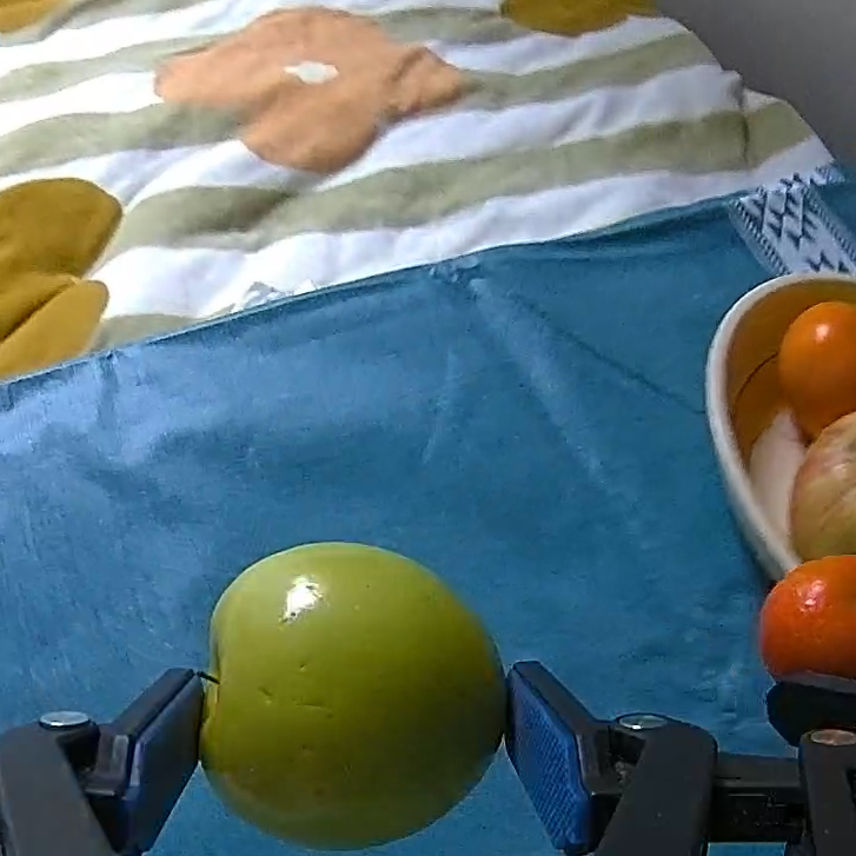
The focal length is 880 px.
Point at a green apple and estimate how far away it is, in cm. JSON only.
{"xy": [349, 692], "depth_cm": 12.8}
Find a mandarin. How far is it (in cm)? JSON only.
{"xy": [834, 619], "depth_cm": 17.6}
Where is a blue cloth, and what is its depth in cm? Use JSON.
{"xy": [372, 425], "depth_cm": 32.3}
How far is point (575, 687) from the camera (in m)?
0.269
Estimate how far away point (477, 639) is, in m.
0.140
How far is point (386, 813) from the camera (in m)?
0.133
